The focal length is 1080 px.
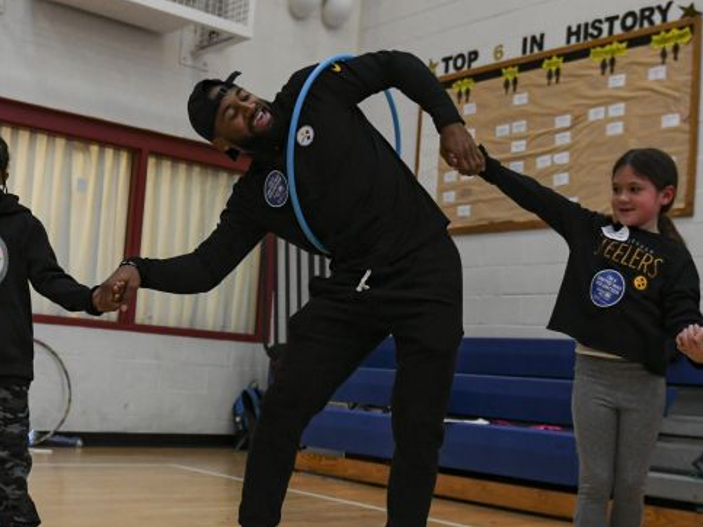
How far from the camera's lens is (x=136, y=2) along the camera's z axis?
6.63 meters

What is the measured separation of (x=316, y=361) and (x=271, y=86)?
5.18m

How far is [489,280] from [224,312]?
196 cm

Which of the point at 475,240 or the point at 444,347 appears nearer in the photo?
the point at 444,347

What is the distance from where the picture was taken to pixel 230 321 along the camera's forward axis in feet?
25.2

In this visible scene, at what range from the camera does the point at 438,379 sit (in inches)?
111

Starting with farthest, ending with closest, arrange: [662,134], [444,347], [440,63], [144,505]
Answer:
[440,63]
[662,134]
[144,505]
[444,347]

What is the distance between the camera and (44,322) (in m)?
6.73

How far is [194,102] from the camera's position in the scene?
2890 mm

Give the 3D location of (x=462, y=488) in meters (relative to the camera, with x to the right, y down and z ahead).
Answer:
(0.56, 1.15, 5.44)

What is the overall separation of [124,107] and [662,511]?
4356mm

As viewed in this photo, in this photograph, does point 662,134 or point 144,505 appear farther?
point 662,134

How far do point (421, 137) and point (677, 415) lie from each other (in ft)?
10.4

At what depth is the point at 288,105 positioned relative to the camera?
291 cm

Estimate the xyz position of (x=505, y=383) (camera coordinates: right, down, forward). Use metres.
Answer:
(0.81, 0.64, 5.66)

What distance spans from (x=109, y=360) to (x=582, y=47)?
11.7 ft

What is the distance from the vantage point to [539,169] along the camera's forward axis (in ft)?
21.8

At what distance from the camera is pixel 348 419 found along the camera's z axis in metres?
6.08

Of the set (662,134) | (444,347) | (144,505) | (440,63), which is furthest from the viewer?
(440,63)

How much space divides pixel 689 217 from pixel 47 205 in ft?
12.8

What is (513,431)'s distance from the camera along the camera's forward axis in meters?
5.18

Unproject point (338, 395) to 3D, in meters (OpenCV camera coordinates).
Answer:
(-0.08, 0.83, 6.71)

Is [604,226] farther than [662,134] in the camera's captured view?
No
